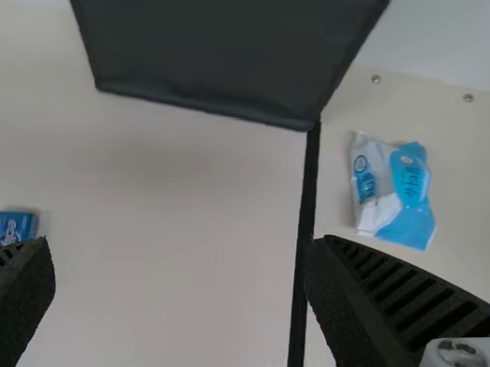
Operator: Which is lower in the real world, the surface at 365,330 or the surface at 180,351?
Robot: surface at 180,351
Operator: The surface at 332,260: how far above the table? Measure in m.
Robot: 0.320
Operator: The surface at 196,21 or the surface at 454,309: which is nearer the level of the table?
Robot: surface at 196,21
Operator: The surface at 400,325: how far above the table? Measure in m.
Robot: 0.339
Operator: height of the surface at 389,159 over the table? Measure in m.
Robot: 0.056
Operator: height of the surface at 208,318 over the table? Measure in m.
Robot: 0.000
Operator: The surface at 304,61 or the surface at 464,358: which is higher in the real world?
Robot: surface at 464,358
